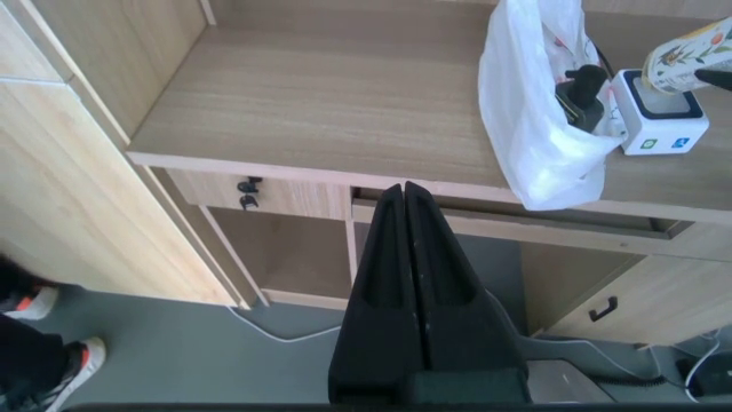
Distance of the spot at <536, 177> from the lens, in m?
It's about 0.387 m away.
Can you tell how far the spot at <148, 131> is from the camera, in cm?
50.8 cm.
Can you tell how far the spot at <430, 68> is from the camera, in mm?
About 589 mm from the camera.
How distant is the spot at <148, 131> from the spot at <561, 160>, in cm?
I'd say 51.0 cm.
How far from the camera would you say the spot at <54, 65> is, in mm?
390 mm or so.
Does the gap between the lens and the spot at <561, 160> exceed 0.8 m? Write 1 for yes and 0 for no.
0
